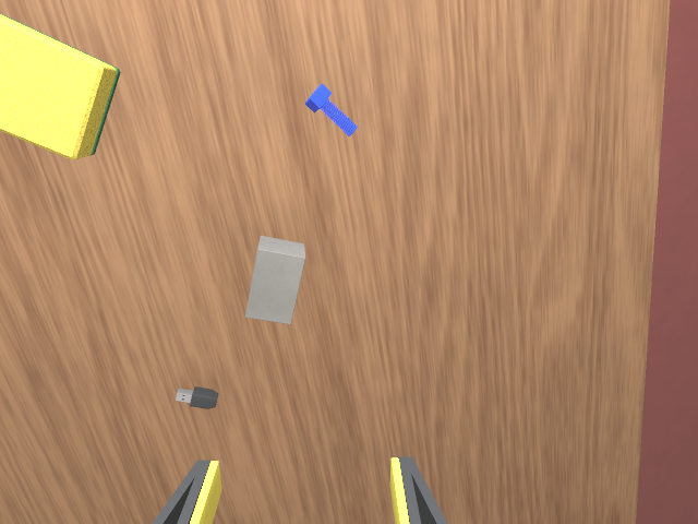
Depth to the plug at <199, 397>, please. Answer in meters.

0.372 m, roughly.

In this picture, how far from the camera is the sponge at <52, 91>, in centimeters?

The sponge at <52, 91> sits about 27.3 cm away.

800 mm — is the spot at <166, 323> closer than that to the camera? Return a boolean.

true

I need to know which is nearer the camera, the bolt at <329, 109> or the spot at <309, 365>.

Closer: the bolt at <329, 109>

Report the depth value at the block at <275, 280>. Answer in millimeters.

About 324 mm.

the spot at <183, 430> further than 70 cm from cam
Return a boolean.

false

